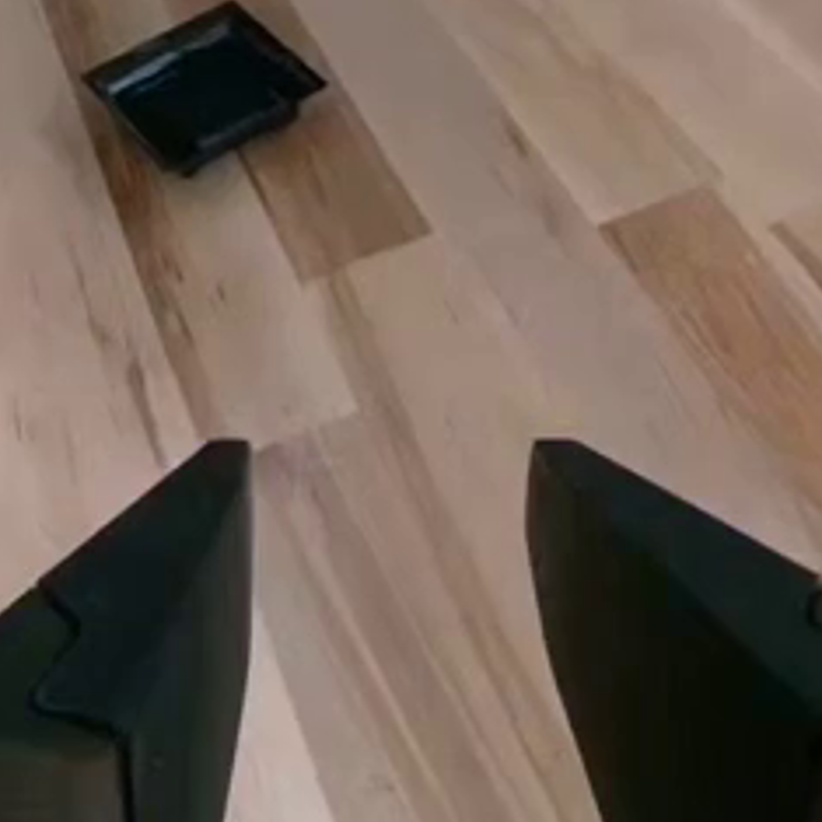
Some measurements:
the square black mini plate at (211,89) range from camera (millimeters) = 384
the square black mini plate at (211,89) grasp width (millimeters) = 59
